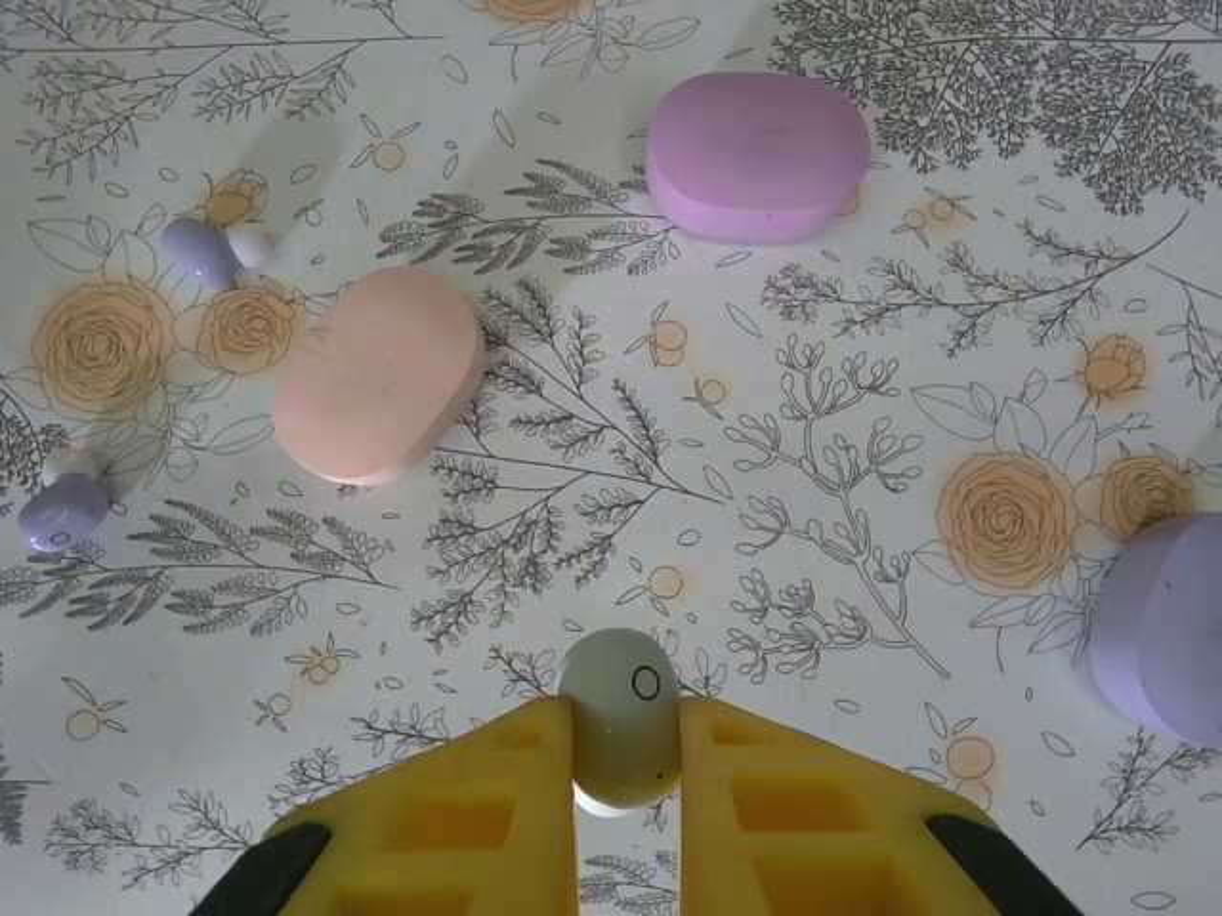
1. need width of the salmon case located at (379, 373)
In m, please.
0.042m
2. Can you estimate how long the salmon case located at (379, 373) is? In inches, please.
2.3in
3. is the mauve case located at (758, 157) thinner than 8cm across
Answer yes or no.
Yes
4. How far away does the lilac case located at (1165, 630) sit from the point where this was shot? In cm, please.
18.0cm
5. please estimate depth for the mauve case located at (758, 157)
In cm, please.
19.4cm
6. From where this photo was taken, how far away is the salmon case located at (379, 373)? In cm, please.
18.4cm
